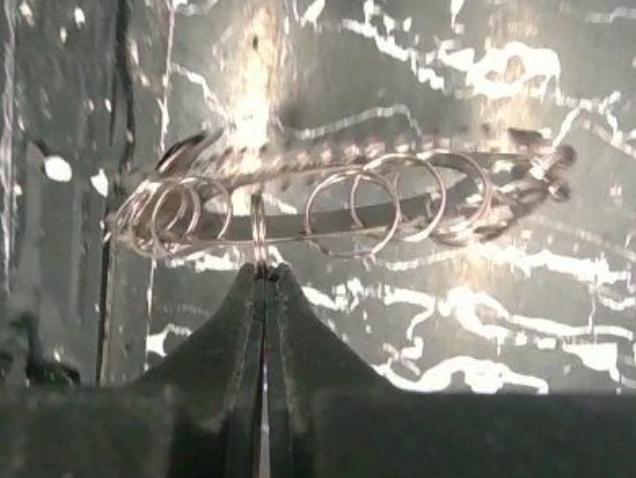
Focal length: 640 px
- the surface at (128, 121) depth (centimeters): 36
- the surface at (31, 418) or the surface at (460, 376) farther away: surface at (460, 376)
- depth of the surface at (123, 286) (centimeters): 39
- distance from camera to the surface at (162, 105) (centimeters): 35
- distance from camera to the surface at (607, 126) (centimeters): 32
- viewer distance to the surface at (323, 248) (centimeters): 35
